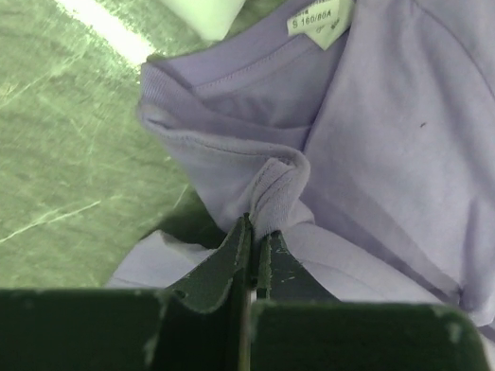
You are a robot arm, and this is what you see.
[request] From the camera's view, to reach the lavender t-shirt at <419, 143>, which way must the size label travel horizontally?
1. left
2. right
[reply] 2.
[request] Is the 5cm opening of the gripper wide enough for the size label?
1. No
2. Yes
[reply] 2.
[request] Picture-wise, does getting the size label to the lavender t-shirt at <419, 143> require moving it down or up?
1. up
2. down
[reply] 2.
